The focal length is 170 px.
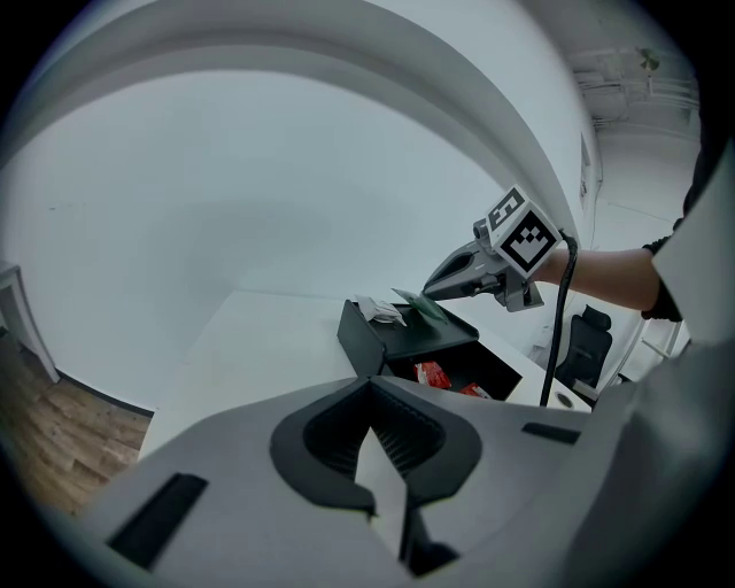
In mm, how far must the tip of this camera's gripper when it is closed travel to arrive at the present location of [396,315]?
174

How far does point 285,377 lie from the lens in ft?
0.699

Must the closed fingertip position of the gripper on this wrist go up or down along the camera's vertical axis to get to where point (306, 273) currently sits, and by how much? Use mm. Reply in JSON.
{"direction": "up", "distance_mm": 106}

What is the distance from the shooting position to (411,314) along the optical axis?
1.138ft

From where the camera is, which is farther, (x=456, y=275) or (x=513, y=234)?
(x=456, y=275)

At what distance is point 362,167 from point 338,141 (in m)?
0.088

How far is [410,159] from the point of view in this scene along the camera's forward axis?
1.374 ft

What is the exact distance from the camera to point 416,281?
23.00 inches

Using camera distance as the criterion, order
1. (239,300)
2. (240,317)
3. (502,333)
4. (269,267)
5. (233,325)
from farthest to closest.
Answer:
(502,333) → (269,267) → (239,300) → (240,317) → (233,325)

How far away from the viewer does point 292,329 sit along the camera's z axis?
318 mm

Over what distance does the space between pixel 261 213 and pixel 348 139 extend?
0.925 feet

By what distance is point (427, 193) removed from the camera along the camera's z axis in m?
0.478

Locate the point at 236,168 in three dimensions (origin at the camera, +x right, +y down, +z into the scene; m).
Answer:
(-0.302, -0.287, 0.286)

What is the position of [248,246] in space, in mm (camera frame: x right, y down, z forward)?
(-290, -116, 365)

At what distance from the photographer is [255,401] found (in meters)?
0.164

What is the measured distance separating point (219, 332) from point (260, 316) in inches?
3.47

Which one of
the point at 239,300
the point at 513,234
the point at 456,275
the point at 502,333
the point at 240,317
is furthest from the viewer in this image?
the point at 502,333

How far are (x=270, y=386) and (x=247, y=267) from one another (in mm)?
319

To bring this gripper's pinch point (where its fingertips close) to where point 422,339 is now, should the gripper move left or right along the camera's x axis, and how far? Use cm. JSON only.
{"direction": "right", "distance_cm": 7.7}

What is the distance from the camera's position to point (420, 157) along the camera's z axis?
0.427 meters

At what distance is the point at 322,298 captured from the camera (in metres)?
0.482

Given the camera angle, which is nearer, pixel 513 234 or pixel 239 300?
pixel 513 234

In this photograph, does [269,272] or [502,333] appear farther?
[502,333]

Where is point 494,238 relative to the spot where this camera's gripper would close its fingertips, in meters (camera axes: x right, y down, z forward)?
(0.129, -0.114, 0.050)

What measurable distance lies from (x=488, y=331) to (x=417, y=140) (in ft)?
2.230

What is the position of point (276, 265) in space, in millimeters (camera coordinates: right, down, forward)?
(-233, -71, 406)

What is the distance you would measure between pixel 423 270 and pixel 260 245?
1.633 feet
